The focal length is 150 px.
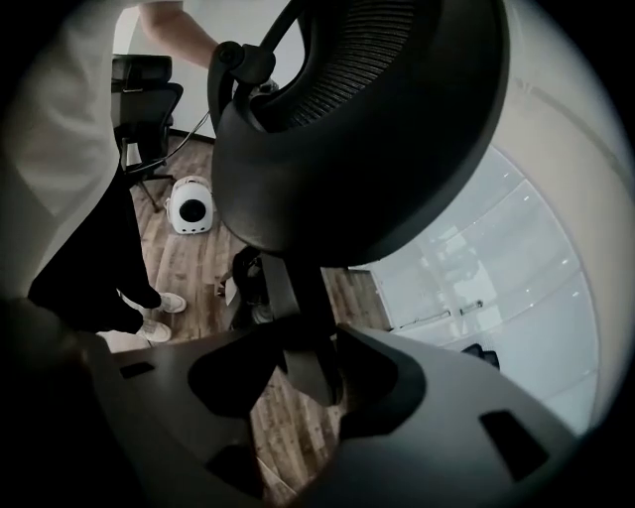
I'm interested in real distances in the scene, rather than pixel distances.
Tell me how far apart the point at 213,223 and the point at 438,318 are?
2443mm

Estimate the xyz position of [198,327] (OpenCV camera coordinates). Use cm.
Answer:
(-72.9, 47.0, 75.0)

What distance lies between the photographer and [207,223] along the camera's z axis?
3.371 ft

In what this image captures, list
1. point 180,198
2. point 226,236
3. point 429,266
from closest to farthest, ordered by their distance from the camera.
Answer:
point 180,198, point 226,236, point 429,266

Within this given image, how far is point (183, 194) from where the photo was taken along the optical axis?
2.491 ft

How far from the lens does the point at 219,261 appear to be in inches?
41.84

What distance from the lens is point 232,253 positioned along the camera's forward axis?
115.8 cm

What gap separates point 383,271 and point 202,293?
7.127 feet

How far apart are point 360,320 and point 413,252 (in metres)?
1.121

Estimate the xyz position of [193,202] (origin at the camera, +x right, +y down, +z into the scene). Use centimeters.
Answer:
(-81.5, -34.2, 82.5)

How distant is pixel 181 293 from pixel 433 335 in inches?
96.04

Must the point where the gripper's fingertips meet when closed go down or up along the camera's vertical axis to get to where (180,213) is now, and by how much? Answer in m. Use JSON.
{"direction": "up", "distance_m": 0.322}

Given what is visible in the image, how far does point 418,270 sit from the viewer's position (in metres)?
1.691

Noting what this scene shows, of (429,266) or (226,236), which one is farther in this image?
(429,266)

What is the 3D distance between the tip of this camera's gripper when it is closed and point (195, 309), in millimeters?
1077

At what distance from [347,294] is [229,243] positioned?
134.8cm

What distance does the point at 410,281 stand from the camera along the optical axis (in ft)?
5.784

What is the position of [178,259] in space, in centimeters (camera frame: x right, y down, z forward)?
(-99.4, 4.4, 87.0)

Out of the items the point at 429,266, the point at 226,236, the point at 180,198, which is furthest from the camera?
the point at 429,266

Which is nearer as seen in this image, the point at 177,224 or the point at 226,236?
the point at 177,224

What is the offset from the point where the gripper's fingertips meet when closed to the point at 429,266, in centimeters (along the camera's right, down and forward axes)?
(141.5, 10.6, 147.2)

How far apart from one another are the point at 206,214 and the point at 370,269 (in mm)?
2208

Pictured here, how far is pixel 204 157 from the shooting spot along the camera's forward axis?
5.053 ft

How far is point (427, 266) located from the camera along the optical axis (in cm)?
160.3

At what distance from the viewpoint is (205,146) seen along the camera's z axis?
1653 mm

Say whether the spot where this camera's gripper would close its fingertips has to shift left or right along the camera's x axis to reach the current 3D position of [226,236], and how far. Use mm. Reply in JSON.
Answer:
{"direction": "left", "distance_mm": 762}
